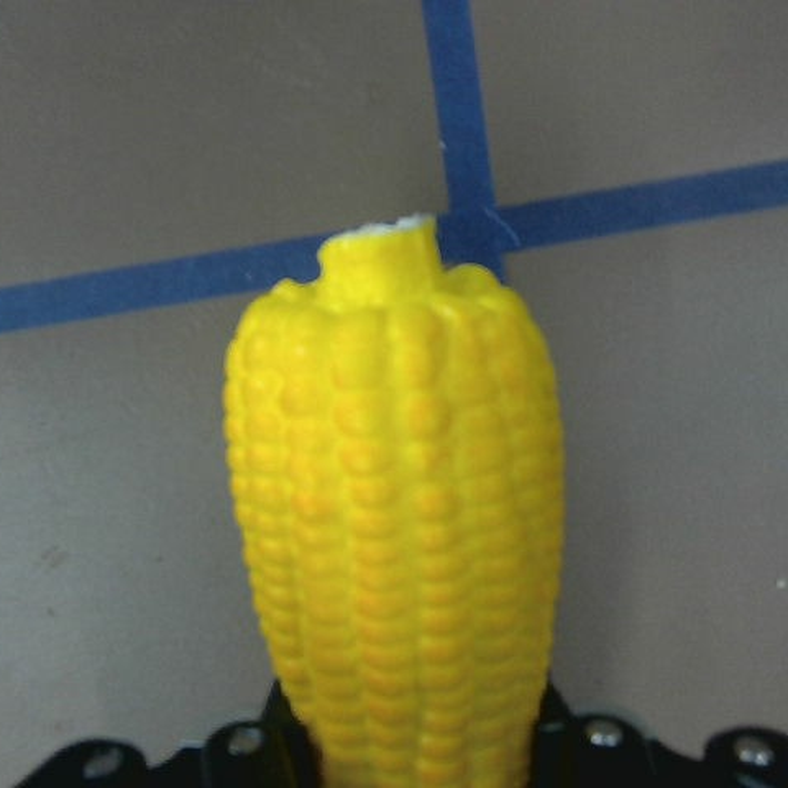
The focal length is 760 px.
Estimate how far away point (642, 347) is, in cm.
17.4
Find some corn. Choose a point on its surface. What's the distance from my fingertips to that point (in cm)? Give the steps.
Where the fingertips would meet: pixel (403, 671), depth ~ 16.0 cm
Corn: pixel (396, 430), depth ~ 10.4 cm
Forward = object depth - fingertip depth = 10.4 - 16.0 = -5.6 cm
Right of the fingertips ~ -0.5 cm
Down from the fingertips ~ -5.3 cm
Distance = sqrt(forward**2 + right**2 + down**2) = sqrt((-5.6)**2 + (-0.5)**2 + (-5.3)**2) = 7.7 cm
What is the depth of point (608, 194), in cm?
16.8
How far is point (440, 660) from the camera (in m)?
0.113
